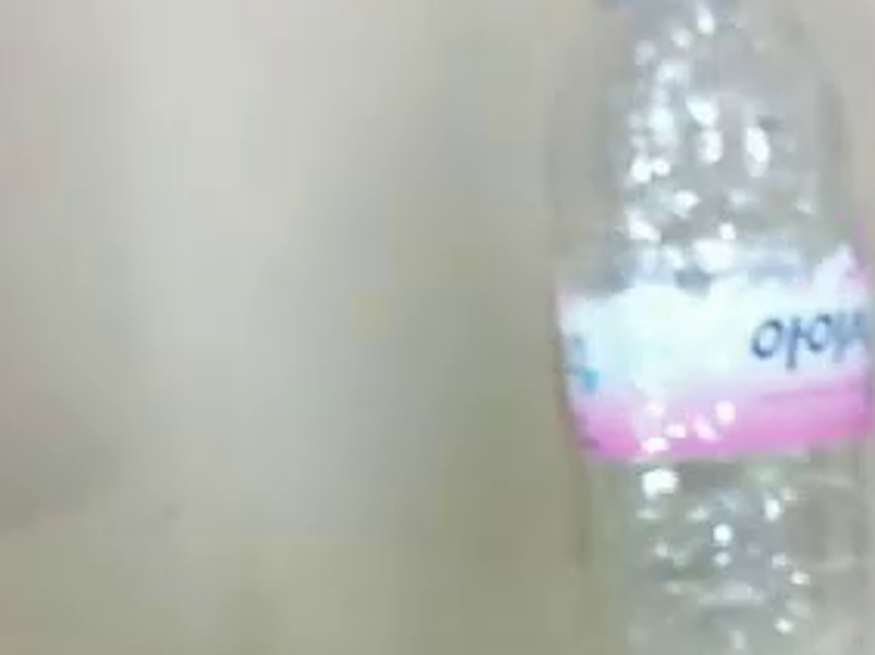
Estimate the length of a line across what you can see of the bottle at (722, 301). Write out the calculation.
Actual span ≈ 5.8 cm
Opposite edges: (556, 301), (873, 301)
Span in pixels = 873 - 556 = 317 px
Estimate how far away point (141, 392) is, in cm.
23.4
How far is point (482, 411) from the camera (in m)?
0.23
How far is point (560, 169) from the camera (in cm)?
21.1
